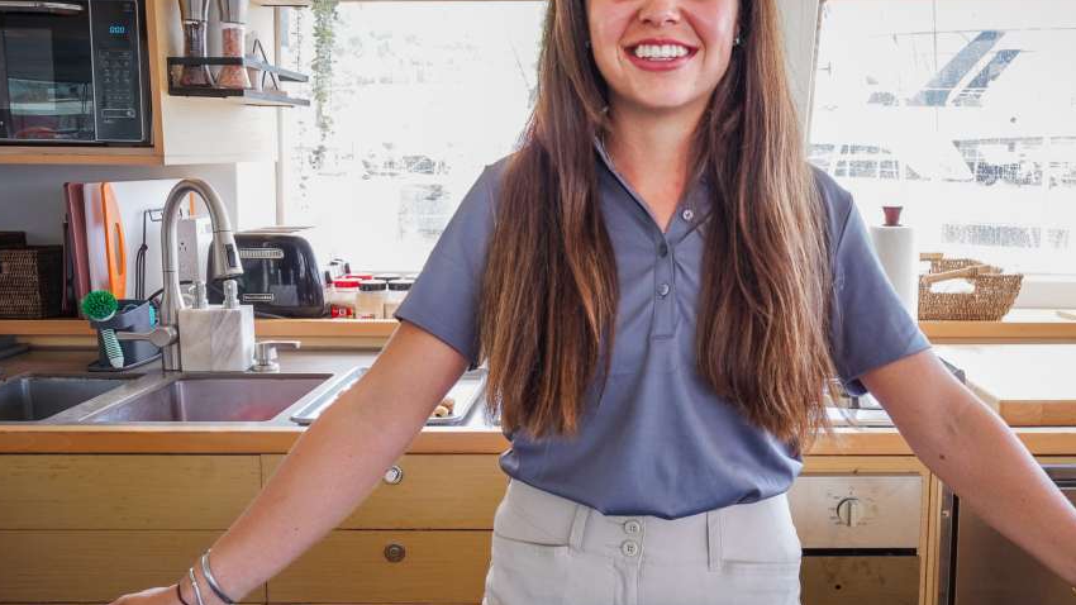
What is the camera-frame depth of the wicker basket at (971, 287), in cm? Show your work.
Edge pixels: (918, 285), (1021, 290)
Actual span parallel to the image plane ≈ 26.4 cm
Span in the image = √((1021 − 918)² + (290 − 285)²) = 103 px
Focal length ≈ 1010 px
Depth = focal length × actual span / span in the image = 1010 × 26.4 / 103 = 258.9 cm
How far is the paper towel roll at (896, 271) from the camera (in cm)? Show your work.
Edge pixels: (897, 225), (915, 319)
Actual span parallel to the image plane ≈ 21.7 cm
Span in the image = √((915 − 897)² + (319 − 225)²) = 96 px
Depth = focal length × actual span / span in the image = 1010 × 21.7 / 96 = 228.3 cm
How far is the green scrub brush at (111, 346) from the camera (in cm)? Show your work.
Edge pixels: (103, 289), (112, 368)
Actual span parallel to the image plane ≈ 17.5 cm
Span in the image = √((112 − 103)² + (368 − 289)²) = 80 px
Depth = focal length × actual span / span in the image = 1010 × 17.5 / 80 = 220.9 cm
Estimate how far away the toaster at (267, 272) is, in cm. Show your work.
Edge pixels: (207, 279), (328, 279)
Actual span parallel to the image plane ≈ 30.5 cm
Span in the image = 328 − 207 = 121 px
Depth = focal length × actual span / span in the image = 1010 × 30.5 / 121 = 254.6 cm
